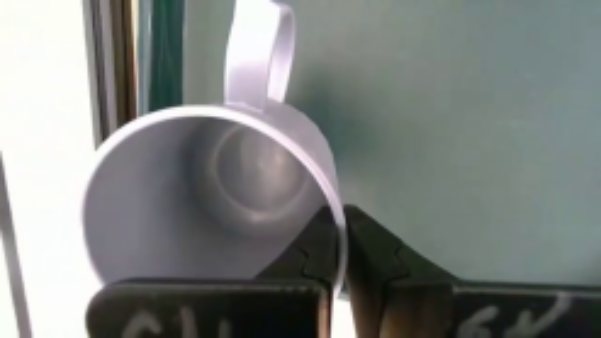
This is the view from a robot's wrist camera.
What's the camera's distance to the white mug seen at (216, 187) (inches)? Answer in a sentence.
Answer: The white mug seen at (216, 187) lies at roughly 6 in from the camera.
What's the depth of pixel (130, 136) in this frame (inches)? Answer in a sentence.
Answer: Relative to the camera, pixel (130, 136) sits at a depth of 3 in.
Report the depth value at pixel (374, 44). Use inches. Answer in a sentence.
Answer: The estimated depth of pixel (374, 44) from the camera is 8 in.
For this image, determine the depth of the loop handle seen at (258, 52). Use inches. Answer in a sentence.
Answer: The estimated depth of the loop handle seen at (258, 52) from the camera is 4 in.
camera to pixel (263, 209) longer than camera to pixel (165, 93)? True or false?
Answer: False.
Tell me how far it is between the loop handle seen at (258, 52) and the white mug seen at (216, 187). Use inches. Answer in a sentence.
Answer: From the loop handle seen at (258, 52) to the white mug seen at (216, 187) it is 3 in.
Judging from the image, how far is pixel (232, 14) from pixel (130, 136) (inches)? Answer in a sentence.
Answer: distance from pixel (232, 14) to pixel (130, 136) is roughly 6 in
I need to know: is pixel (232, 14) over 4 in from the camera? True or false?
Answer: True.
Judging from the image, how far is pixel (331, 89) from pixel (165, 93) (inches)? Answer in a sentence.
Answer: Between pixel (331, 89) and pixel (165, 93), the distance is 4 in.
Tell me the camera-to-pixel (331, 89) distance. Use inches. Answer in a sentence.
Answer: Pixel (331, 89) is at a depth of 8 in.
